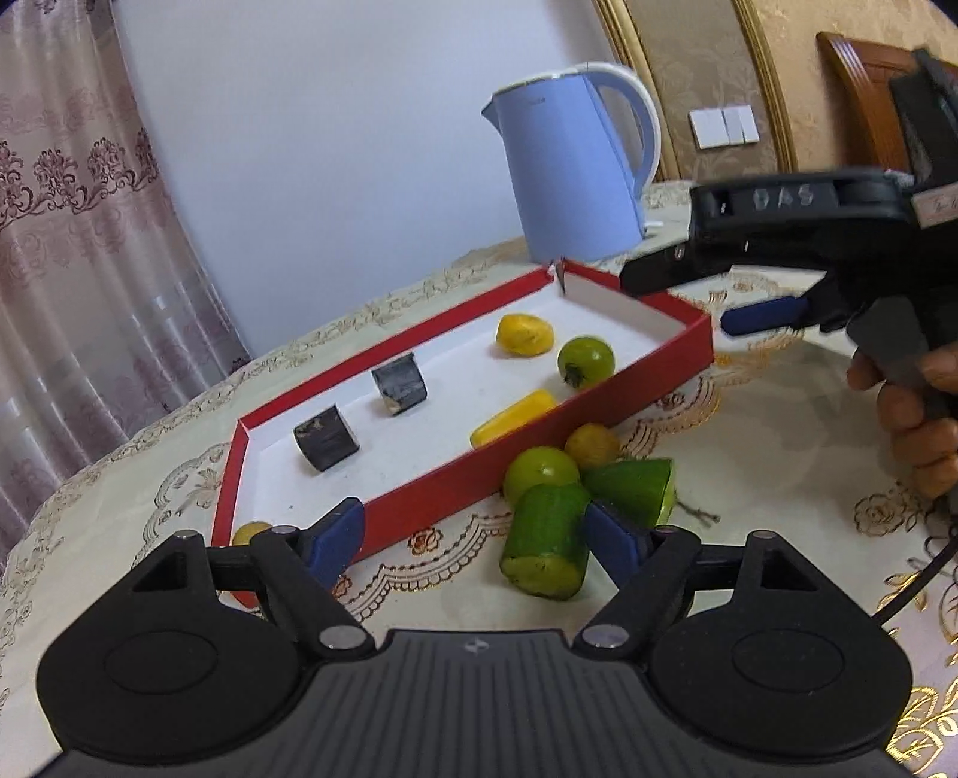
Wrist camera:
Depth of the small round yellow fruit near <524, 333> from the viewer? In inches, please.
About 12.9 inches
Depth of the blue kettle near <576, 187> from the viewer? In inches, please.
About 18.3 inches
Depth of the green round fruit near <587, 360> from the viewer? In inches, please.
About 10.2 inches
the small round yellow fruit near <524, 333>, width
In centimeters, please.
About 4.3 centimeters
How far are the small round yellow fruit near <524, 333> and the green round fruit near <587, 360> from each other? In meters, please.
About 0.080 meters
